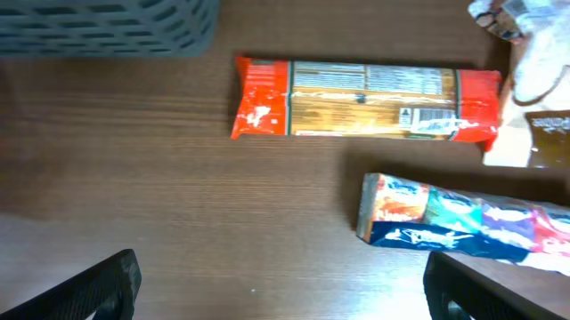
Input: What's the range from the camera to the multicoloured tissue pack near 419,216?
Output: 10.9 inches
Input: How far above or below the gripper's pointing line does the rice bag near 307,98 sit in the in-hand camera?
Output: up by 0.1 inches
Input: Tell me the distance from the viewpoint to the rice bag near 307,98.
Output: 12.1 inches
Input: What's the left-right separation from the fingertips to the multicoloured tissue pack near 419,216?
Output: right by 5.2 inches
